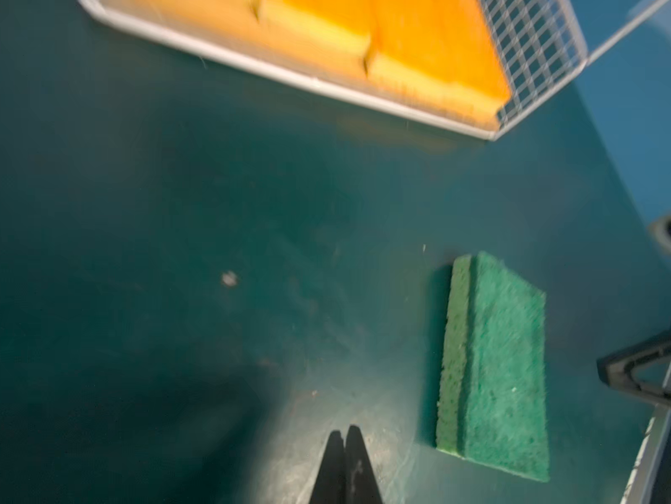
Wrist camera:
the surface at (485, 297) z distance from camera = 167 mm
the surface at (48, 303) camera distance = 96 mm
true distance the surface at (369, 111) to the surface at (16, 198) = 176 mm
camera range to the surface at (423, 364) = 156 mm
